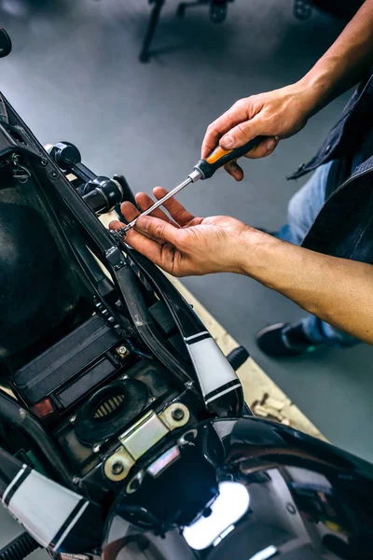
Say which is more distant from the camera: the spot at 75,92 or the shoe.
the spot at 75,92

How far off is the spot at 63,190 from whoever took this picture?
1.18 m

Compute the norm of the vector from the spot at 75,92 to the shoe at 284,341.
1.45 m

